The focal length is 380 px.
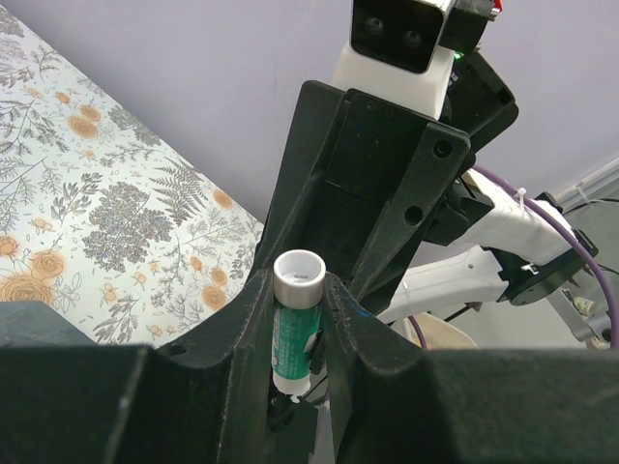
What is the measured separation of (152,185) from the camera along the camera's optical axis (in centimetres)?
56.4

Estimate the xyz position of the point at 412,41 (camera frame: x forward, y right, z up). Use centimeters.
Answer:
(16.1, 4.7, 8.3)

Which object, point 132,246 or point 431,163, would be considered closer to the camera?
point 431,163

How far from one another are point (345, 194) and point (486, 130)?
144 millimetres

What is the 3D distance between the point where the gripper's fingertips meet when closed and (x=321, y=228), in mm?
53

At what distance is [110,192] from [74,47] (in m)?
0.303

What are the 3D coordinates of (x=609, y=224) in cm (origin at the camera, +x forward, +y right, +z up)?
(62.2, 51.1, 1.8)

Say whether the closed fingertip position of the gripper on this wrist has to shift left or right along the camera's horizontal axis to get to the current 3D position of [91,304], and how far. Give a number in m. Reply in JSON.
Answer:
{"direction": "left", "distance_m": 0.215}

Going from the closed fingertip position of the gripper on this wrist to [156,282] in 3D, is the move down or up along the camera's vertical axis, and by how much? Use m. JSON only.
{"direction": "down", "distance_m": 0.040}

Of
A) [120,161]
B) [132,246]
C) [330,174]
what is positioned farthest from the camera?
[120,161]

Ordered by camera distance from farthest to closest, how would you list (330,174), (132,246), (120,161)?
(120,161), (132,246), (330,174)

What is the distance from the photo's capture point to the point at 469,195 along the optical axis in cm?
31.1

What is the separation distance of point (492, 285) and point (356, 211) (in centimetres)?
35.6

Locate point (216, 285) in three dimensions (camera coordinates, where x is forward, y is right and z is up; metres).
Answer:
(0.536, -0.121, -0.071)

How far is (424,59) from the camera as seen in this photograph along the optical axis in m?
0.164

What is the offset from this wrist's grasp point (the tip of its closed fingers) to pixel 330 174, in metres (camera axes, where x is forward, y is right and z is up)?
(0.036, 0.015, 0.048)

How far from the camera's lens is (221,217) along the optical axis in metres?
0.640

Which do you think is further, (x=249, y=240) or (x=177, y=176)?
(x=249, y=240)

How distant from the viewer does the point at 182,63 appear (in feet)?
2.008

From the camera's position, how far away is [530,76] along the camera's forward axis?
56.2 centimetres

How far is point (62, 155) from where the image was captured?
473mm

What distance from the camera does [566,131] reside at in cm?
60.0

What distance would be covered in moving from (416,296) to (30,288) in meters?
0.409

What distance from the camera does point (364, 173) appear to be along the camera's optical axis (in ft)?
0.597

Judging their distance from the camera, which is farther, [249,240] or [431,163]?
[249,240]

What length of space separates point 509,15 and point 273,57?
0.343m

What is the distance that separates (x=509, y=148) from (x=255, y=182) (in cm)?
44.0
